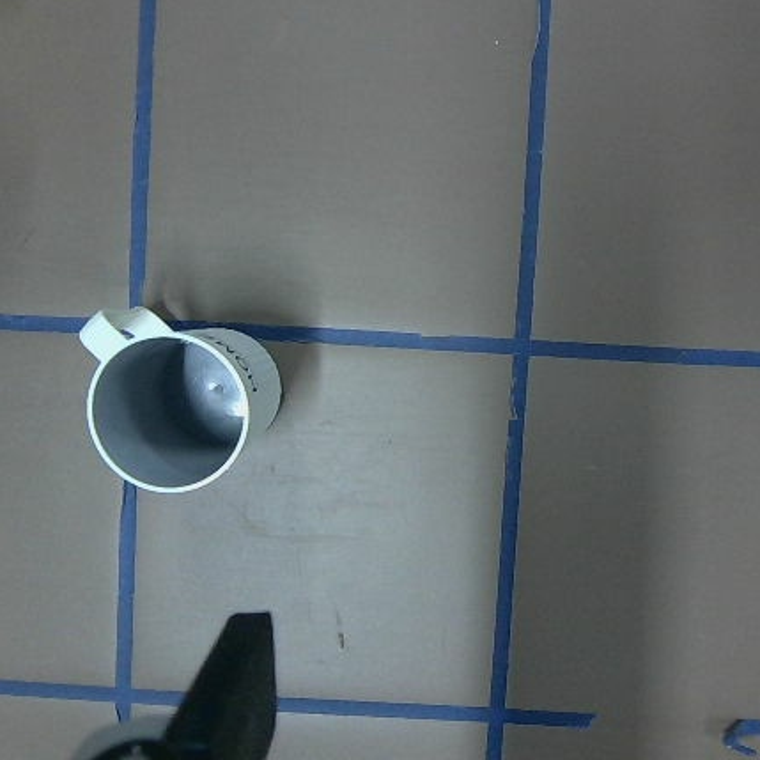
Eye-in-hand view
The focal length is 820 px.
| the cup at pixel [179, 401] approach-axis distance ahead of gripper | 360 millimeters. |
| the cup at pixel [179, 401] left or right of hand | Left. |
